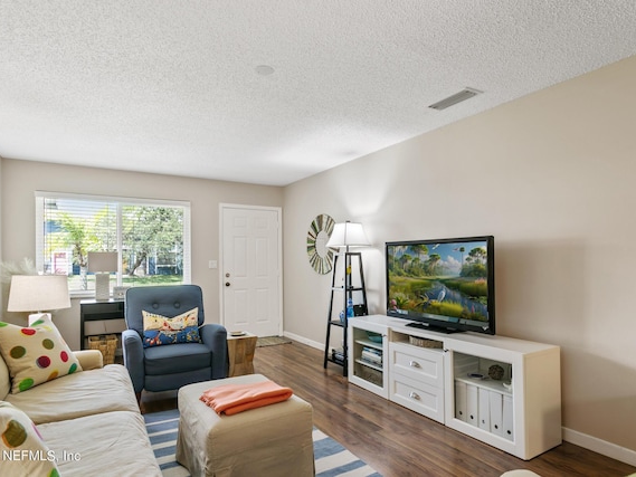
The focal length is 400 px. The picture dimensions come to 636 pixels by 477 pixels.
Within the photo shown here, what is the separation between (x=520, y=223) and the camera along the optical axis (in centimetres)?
301

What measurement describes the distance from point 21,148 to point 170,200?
5.83 ft

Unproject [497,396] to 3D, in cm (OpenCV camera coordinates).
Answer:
(119, 104, 267)

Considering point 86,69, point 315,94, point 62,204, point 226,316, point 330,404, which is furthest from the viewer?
point 226,316

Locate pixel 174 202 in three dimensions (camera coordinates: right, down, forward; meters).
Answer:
(-1.97, -0.49, 5.54)

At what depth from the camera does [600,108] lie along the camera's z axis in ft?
8.38

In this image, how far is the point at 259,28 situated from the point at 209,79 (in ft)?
2.30

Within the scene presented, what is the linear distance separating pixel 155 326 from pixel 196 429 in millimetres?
1856

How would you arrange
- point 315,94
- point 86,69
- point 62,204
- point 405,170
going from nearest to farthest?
point 86,69, point 315,94, point 405,170, point 62,204

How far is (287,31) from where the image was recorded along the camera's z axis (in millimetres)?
2097

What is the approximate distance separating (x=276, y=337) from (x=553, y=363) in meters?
4.16

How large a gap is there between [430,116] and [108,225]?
4140 mm

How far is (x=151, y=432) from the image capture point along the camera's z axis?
2824 mm

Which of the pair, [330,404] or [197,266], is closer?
[330,404]

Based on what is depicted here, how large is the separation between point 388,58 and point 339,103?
71 centimetres

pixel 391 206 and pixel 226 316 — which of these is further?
pixel 226 316

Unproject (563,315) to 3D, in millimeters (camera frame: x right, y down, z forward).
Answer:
(1658, 520, 2732)

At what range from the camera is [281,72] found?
2.54 m

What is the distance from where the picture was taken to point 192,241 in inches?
222

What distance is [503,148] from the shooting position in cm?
313

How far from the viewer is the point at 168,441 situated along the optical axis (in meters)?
2.68

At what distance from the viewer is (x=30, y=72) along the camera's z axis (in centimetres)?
247

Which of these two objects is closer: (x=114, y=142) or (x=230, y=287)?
(x=114, y=142)
